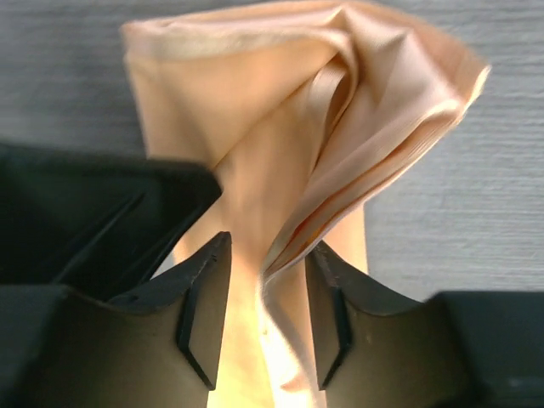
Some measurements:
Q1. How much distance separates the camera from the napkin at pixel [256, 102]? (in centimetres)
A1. 13.4 centimetres

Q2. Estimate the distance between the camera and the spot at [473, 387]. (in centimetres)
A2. 3.2 centimetres

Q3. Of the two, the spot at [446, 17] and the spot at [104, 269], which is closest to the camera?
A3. the spot at [104, 269]

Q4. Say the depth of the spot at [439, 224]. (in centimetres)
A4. 16.1 centimetres

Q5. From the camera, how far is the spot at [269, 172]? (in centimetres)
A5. 14.7 centimetres

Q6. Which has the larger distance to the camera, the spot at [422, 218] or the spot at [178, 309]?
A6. the spot at [422, 218]

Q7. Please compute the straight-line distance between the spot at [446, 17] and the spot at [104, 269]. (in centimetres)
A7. 15.6 centimetres

